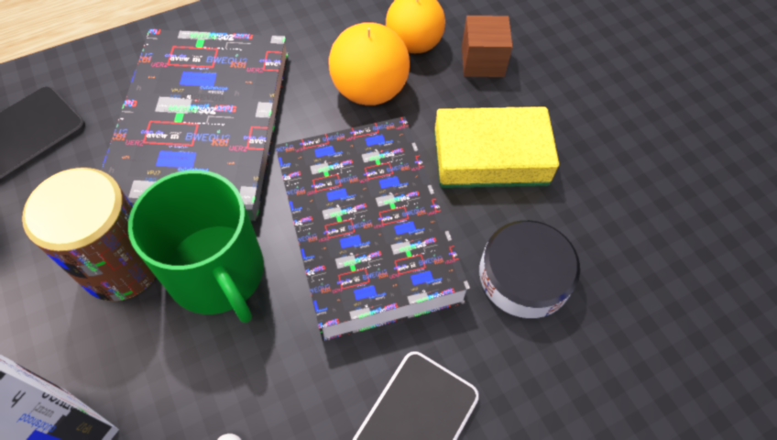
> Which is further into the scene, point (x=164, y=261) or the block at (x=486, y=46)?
block at (x=486, y=46)
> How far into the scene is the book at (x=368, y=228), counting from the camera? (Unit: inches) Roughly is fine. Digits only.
22
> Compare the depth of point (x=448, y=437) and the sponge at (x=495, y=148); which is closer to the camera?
point (x=448, y=437)
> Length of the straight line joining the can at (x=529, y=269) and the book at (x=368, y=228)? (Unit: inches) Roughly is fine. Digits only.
6
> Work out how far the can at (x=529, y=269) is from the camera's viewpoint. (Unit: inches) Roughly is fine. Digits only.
21
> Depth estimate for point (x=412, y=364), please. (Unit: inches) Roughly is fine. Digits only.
20
